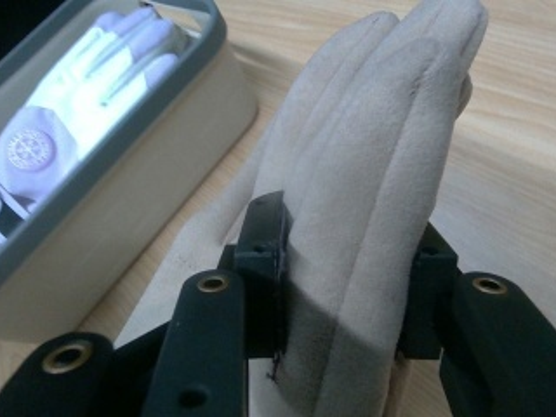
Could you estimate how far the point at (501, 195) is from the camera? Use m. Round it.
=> The camera sees the point at (501, 195) at a depth of 0.21 meters.
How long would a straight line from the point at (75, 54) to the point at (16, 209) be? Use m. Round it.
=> Measured point to point, the point at (75, 54) and the point at (16, 209) are 0.12 meters apart.
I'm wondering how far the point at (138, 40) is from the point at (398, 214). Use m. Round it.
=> A string stretched from the point at (398, 214) to the point at (138, 40) would measure 0.27 meters.
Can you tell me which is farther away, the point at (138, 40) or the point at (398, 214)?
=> Of the point at (138, 40) and the point at (398, 214), the one farther from the camera is the point at (138, 40).
